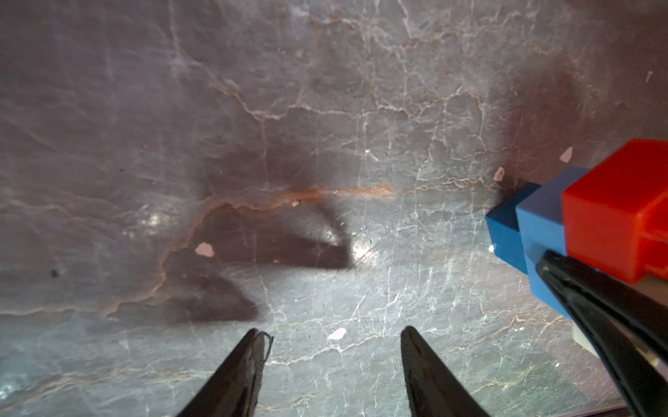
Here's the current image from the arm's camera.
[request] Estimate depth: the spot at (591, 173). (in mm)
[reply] About 80mm.
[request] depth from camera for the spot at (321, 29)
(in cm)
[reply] Approximately 7.7cm.
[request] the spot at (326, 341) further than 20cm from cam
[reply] no
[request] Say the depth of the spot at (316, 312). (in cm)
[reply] I'd estimate 11.7cm.
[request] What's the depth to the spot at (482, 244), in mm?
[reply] Somewhere near 136mm.
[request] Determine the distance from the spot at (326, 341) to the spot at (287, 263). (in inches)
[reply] Close to 2.1in.
